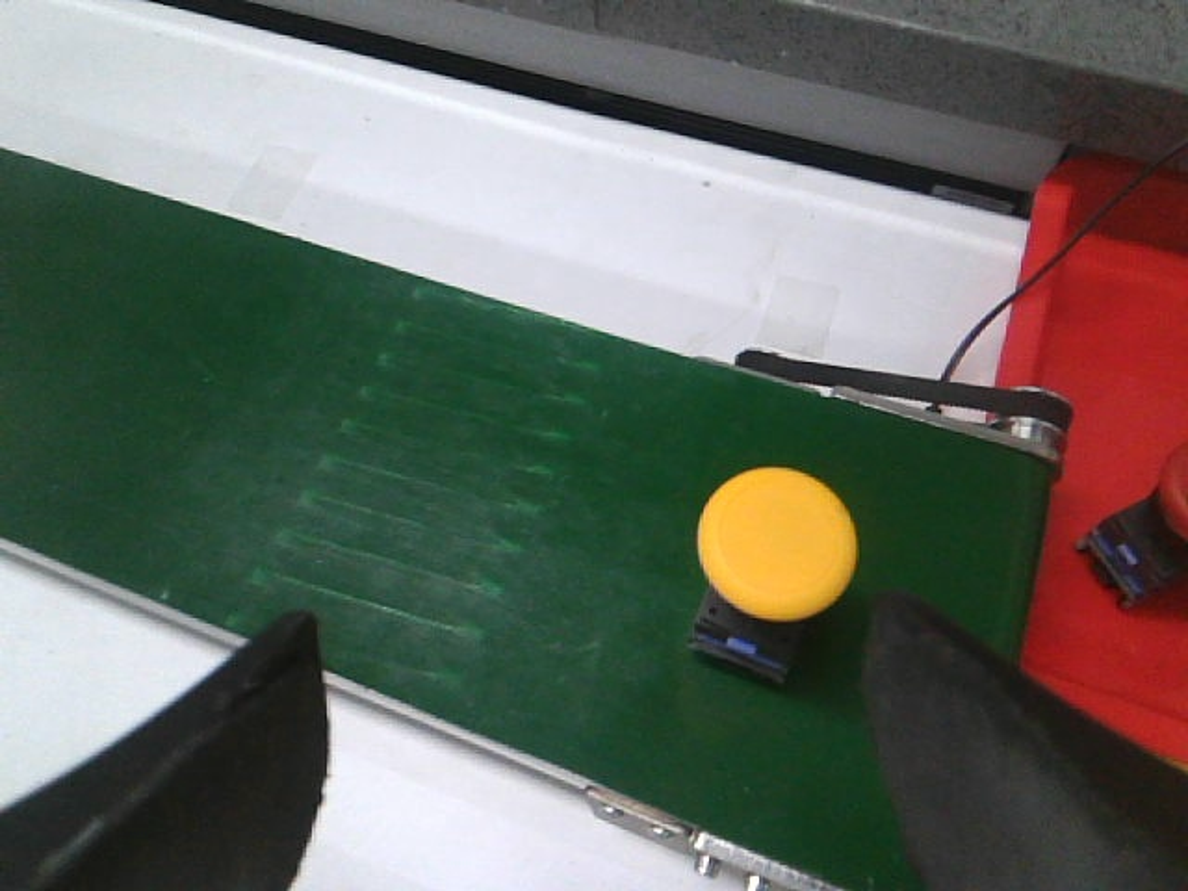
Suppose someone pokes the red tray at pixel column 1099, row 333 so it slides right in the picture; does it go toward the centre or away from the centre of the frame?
Away from the centre
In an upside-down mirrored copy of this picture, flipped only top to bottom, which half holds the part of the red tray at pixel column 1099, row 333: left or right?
Right
